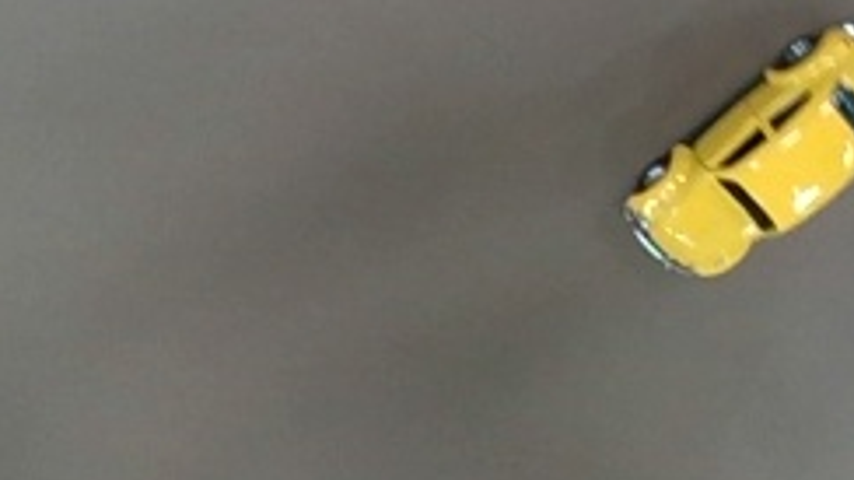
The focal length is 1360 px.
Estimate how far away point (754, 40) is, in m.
0.50
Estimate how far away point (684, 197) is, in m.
0.49
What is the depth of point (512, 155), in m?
0.51
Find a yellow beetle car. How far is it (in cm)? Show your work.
Position in the image: (803, 131)
Edge pixels: (727, 106), (817, 209)
Size in pixels = sqrt((817 - 727)**2 + (209 - 106)**2) = 137 px
Physical size ~ 4.9 cm
Distance from the camera = focal length * physical size / size in pixels = 1360 * 4.9 / 137 = 48.6 cm
